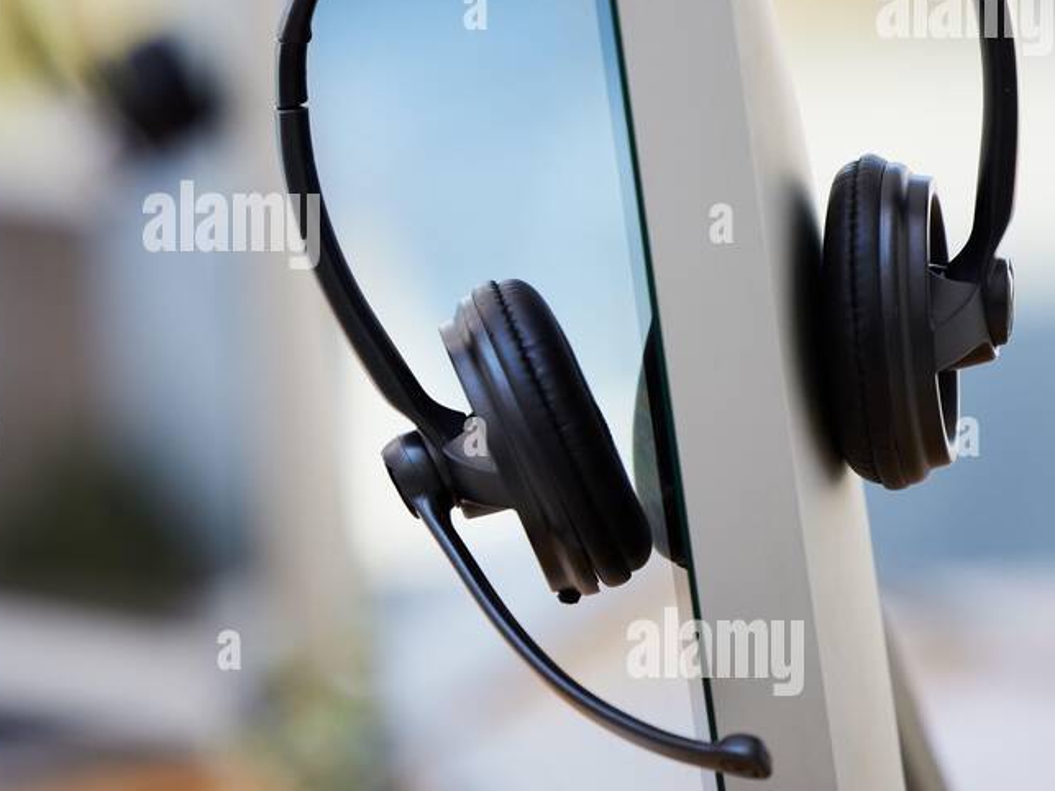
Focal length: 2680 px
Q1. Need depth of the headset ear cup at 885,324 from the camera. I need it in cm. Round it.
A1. Relative to the camera, the headset ear cup at 885,324 sits at a depth of 50cm.

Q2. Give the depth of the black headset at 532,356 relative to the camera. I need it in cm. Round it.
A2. The black headset at 532,356 sits 50cm from the camera.

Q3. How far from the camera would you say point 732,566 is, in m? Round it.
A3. Measured from the camera, point 732,566 is 0.48m away.

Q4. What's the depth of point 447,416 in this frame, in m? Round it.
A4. The camera is separated from point 447,416 by 0.53m.

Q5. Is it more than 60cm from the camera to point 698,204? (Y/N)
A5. N

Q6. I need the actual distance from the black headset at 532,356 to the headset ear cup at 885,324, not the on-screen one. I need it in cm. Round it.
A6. The vector from the black headset at 532,356 to the headset ear cup at 885,324 has a length of 7cm.

